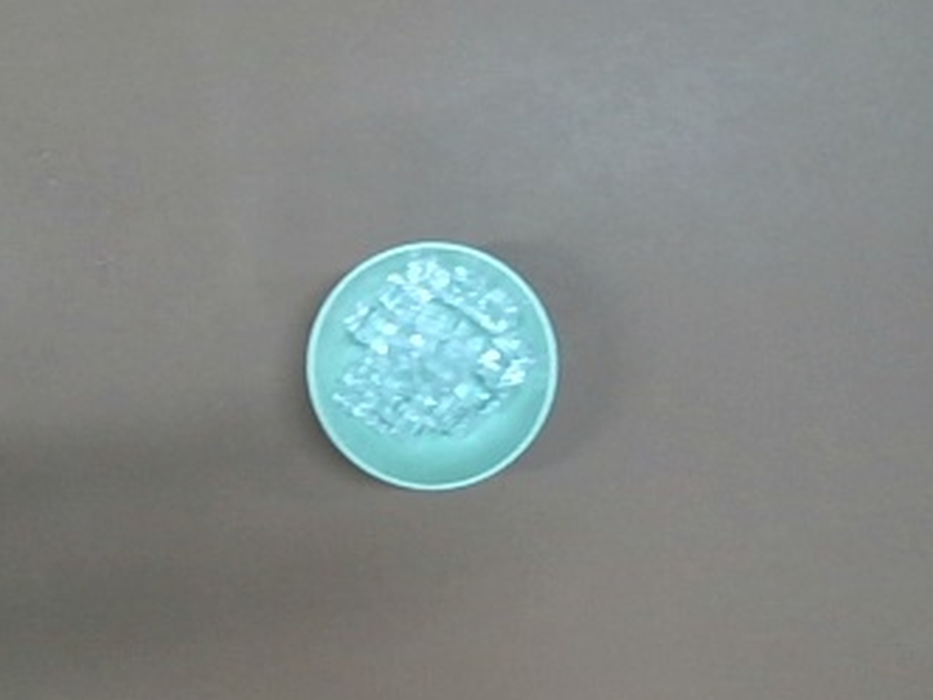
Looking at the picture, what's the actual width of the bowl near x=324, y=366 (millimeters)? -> ~137 millimeters.
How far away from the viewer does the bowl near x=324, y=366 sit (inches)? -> ~23.8 inches.
